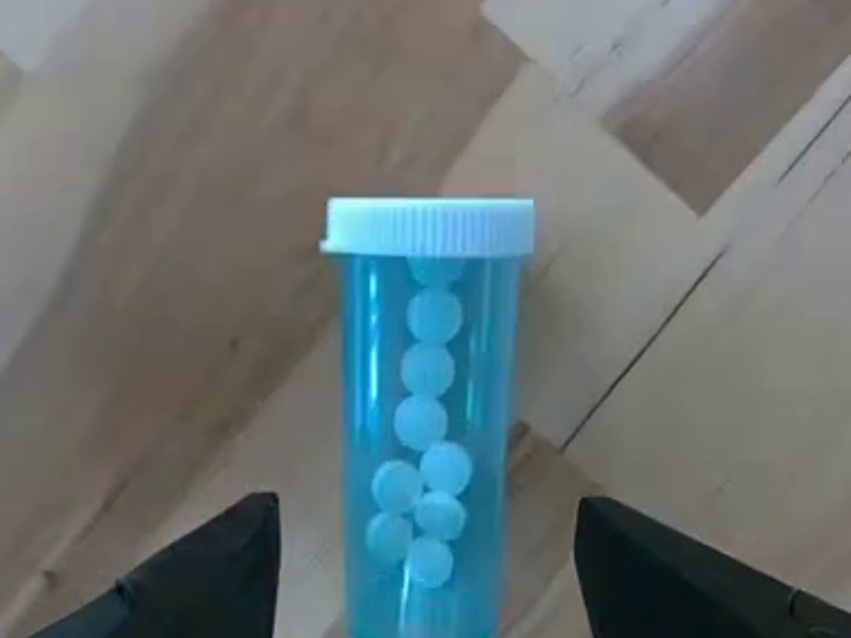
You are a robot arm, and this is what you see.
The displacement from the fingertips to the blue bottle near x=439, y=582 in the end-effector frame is 0.0 inches to the left, 0.1 inches down and 0.4 inches back.
